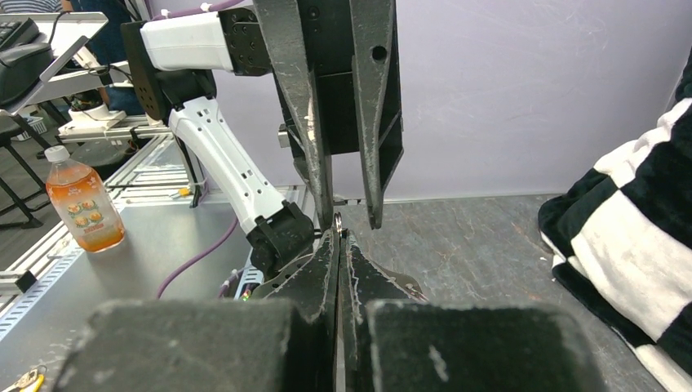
Input: Whats the length of the orange bottle
Answer in a sentence.
Output: It comes to about 0.202 metres.
Input: Could you estimate how far the orange bottle is from the camera? Tell me briefly.
Output: Close to 0.611 metres.
